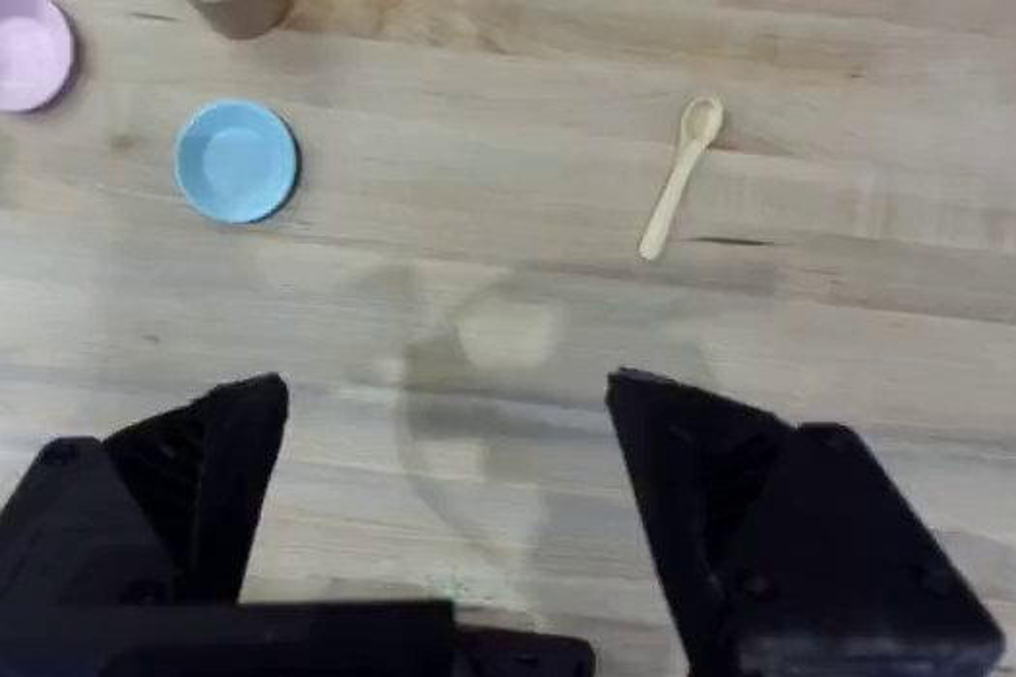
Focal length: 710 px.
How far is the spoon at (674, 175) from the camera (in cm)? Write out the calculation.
Actual size ≈ 10.9 cm
Opposite edges: (638, 251), (712, 98)
Apparent size = √((712 − 638)² + (251 − 98)²) = 170 px
Distance from the camera = focal length × actual size ÷ apparent size = 710 × 10.9 ÷ 170 = 45.5 cm
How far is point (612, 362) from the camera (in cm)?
46.9
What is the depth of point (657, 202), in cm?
46.3
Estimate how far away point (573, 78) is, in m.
0.460
